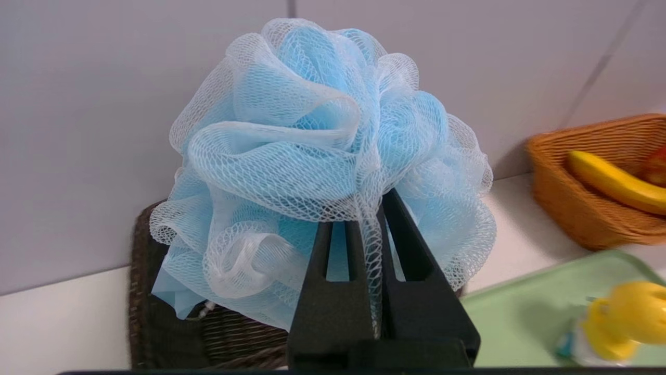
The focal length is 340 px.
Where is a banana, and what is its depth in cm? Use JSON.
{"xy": [627, 189], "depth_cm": 48.2}
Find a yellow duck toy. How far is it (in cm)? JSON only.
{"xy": [620, 323], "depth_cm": 30.4}
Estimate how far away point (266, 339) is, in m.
0.33
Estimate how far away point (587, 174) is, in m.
0.50
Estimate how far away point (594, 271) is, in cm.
43.1
